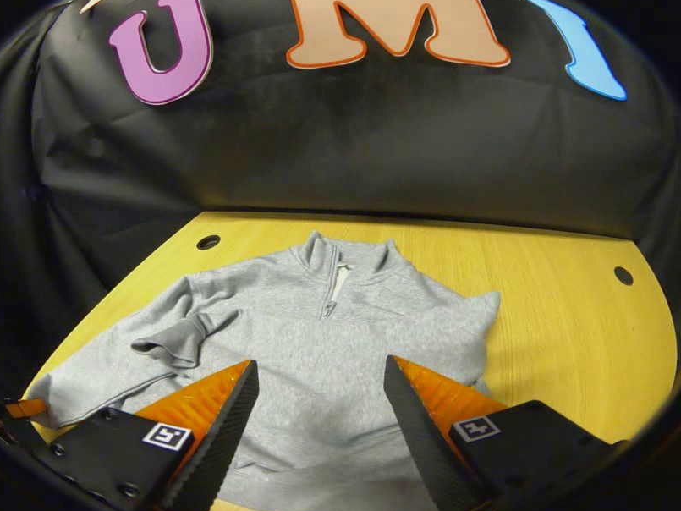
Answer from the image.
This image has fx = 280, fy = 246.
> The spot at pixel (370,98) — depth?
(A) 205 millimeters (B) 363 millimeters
B
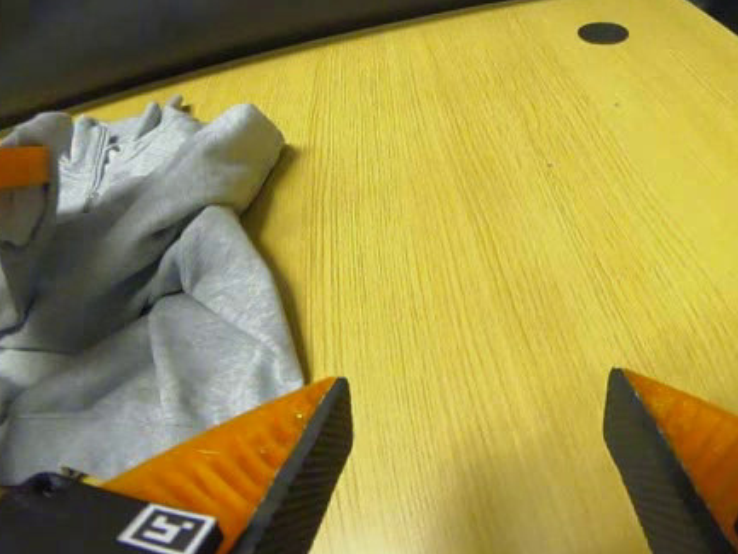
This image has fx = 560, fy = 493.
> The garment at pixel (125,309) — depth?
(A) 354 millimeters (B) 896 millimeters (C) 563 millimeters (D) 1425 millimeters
A
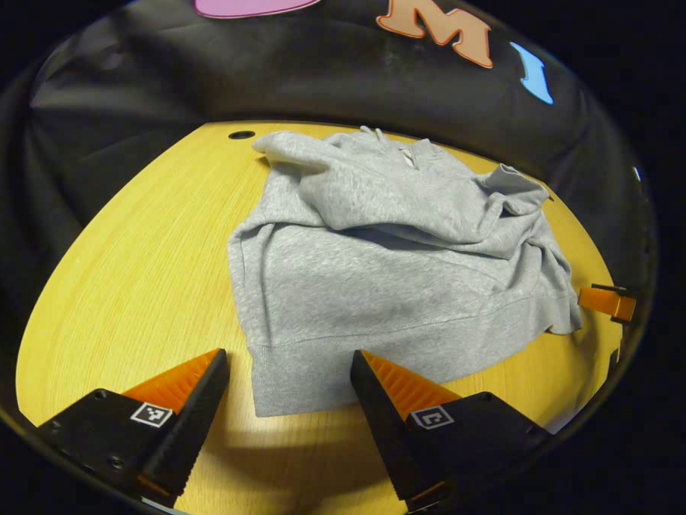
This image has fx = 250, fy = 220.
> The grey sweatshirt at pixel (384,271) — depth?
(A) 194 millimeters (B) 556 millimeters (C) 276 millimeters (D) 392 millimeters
A
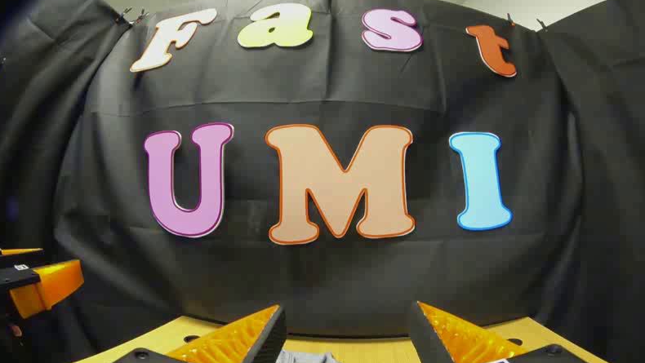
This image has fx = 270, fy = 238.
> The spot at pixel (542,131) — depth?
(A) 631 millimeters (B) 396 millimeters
A
